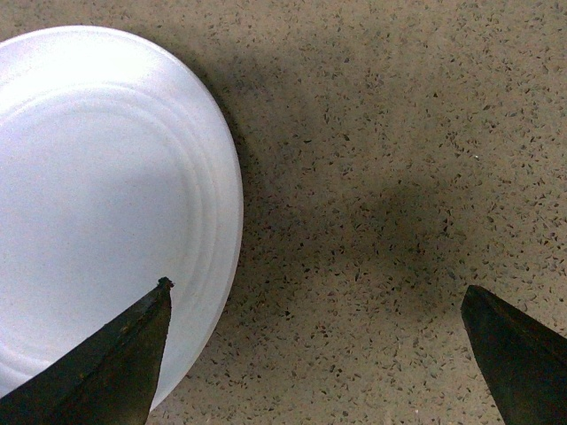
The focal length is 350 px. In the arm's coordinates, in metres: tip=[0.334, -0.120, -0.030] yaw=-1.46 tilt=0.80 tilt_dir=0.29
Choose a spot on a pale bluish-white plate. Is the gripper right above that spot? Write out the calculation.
Pale bluish-white plate: at (97, 204)
Where the gripper would land: (326, 301)
Offset right in the picture ≈ -0.122 m
Offset up in the picture ≈ 0.050 m
Picture right, in the arm's axes = (cos(yaw), sin(yaw)) = (cos(-1.46), sin(-1.46)) = (0.111, -0.994)
Picture up, in the arm's axes = (-sin(yaw), cos(yaw)) = (0.994, 0.111)
Move = offset right × picture right + offset up × picture up = -0.122 × (0.111, -0.994) + 0.050 × (0.994, 0.111) = (0.036, 0.127) m
Goal = tip + move = (0.334, -0.120) + (0.036, 0.127) = (0.370, 0.007) m
Distance to move = √(0.036² + 0.127²) = 0.132 m
Lined up (within 0.02 m)? 0.132 ≥ 0.02, so no
